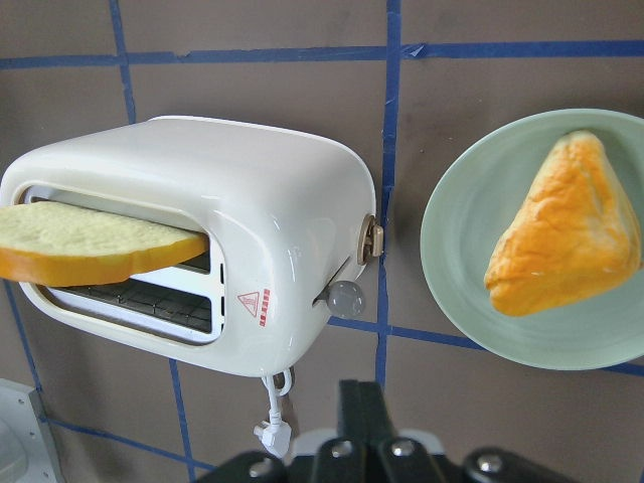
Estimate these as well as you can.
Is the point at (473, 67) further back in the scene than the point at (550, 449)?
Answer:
Nope
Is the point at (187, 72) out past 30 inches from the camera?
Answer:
Nope
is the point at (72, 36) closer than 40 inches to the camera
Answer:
Yep
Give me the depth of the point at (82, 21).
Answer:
Roughly 16.5 inches.
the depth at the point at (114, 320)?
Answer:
12.4 inches, roughly.
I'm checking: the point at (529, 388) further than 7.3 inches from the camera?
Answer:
Yep
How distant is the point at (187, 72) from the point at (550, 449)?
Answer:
The distance is about 18.4 inches.
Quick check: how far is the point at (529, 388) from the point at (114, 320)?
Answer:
Close to 13.5 inches.
